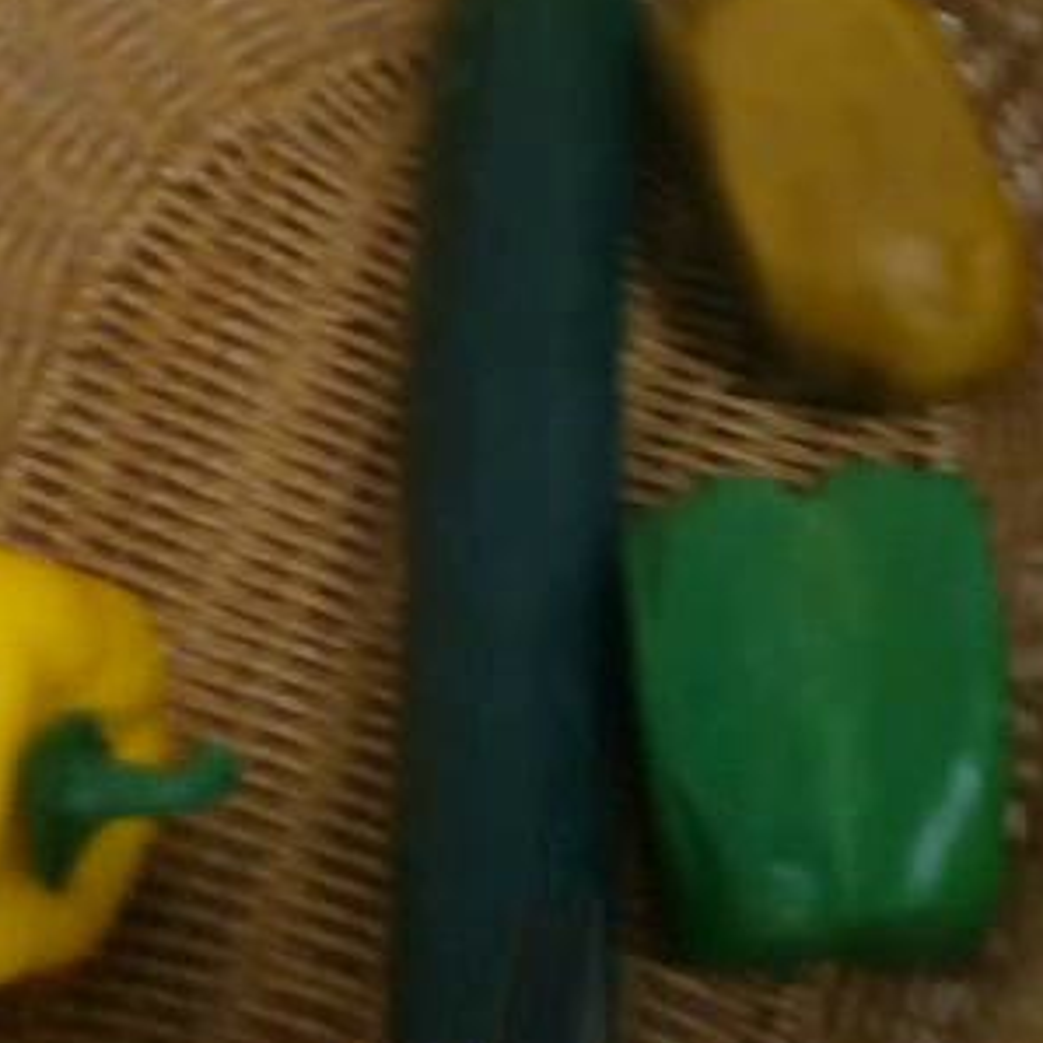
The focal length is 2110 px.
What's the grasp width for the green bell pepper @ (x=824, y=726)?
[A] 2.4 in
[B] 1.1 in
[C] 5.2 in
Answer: A
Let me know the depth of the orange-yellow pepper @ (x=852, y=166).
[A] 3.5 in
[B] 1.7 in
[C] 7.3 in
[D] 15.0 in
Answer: D
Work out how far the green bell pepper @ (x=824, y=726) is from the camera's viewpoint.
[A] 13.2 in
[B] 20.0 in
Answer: A
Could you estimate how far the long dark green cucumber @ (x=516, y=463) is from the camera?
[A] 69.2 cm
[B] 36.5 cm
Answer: B
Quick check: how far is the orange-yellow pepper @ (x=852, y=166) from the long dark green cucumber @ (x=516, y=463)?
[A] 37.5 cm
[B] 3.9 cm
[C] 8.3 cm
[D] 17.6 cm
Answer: C
